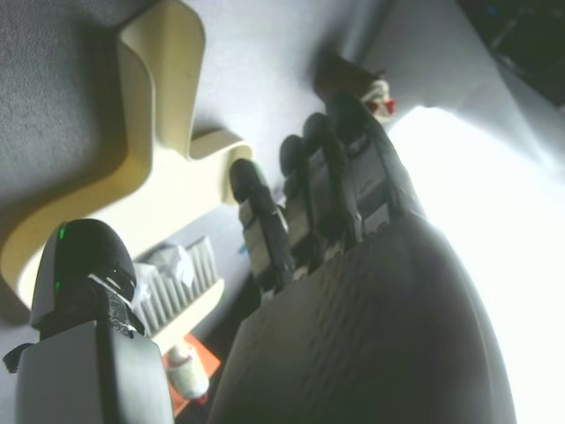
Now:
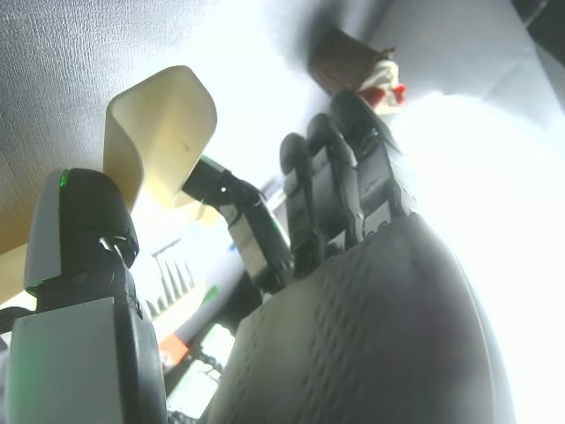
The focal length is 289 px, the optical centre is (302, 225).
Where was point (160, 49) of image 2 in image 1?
[214, 74]
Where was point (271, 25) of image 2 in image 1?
[289, 54]
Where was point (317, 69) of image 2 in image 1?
[321, 89]
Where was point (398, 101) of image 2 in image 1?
[389, 112]
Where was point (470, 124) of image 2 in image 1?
[449, 132]
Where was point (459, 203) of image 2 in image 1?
[444, 201]
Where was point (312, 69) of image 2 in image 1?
[317, 89]
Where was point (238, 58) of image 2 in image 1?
[264, 80]
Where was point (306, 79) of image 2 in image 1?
[311, 96]
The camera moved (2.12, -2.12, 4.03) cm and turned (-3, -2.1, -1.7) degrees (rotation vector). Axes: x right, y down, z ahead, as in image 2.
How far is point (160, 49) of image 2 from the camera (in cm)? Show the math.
In image 1: (214, 74)
Lens distortion: small
Without the rotation = (214, 74) rotated by (3, 2.1, 1.7) degrees = (228, 53)
Shift in x = 228 − 160 = 68 px
Pixels from centre = 228 − 302 = -74 px
Depth = (focal length × move right − pixels from centre × move ahead) ÷ shift = (289 × 2.12 − (-74) × 4.03) ÷ 68 = (612.68 − (-298.22)) ÷ 68 = 910.9 ÷ 68 = 13.4 cm
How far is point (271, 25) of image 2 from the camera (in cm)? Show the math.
In image 1: (289, 54)
Lens distortion: small
Without the rotation = (289, 54) rotated by (3, 2.1, 1.7) degrees = (305, 33)
Shift in x = 305 − 271 = 34 px
Pixels from centre = 305 − 302 = 3 px
Depth = (focal length × move right − pixels from centre × move ahead) ÷ shift = (289 × 2.12 − 3 × 4.03) ÷ 34 = (612.68 − 12.09) ÷ 34 = 600.59 ÷ 34 = 17.7 cm
